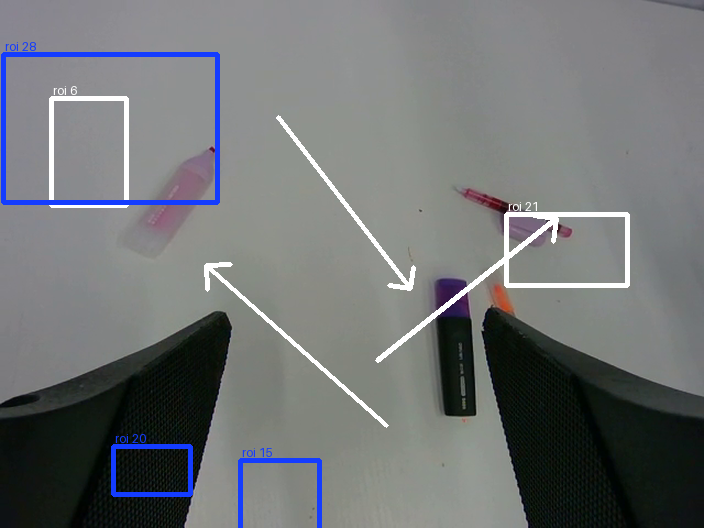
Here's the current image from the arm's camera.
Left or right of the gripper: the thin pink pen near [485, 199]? Right
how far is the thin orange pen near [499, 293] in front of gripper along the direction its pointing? Roughly 13.3 cm
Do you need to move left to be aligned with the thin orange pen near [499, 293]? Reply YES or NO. NO
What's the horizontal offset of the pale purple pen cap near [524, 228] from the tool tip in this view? Right 15.2 cm
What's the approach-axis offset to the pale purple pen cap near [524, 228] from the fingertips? Roughly 19.1 cm
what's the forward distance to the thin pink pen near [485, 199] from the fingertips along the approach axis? Roughly 22.0 cm
